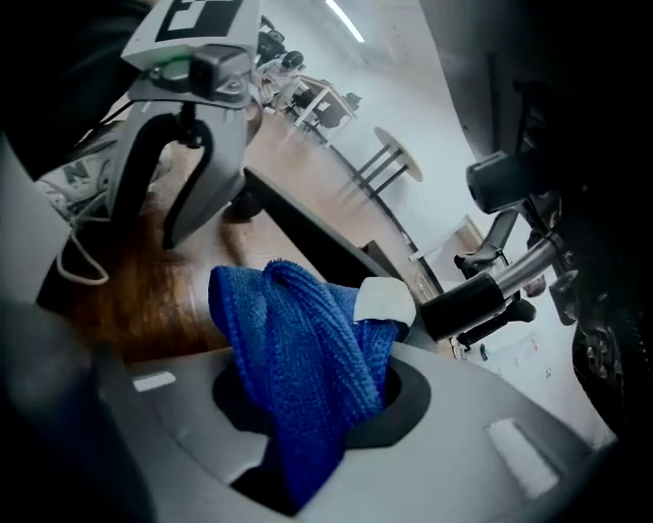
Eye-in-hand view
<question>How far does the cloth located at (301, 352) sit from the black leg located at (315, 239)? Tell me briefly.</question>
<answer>13.9 centimetres</answer>
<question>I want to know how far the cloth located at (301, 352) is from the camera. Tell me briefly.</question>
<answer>5.8 centimetres.</answer>
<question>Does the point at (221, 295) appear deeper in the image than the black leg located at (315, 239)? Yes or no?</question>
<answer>no</answer>
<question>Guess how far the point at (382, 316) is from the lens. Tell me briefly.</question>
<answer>Approximately 6.9 centimetres.</answer>
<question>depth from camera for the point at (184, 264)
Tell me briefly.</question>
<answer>Depth: 16.7 centimetres.</answer>
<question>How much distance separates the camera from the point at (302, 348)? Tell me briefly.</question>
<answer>I'd say 5.9 centimetres.</answer>
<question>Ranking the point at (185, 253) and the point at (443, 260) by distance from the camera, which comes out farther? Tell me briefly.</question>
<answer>The point at (443, 260) lies farther out.</answer>
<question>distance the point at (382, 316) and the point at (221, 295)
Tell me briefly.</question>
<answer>Somewhere around 7.6 centimetres.</answer>
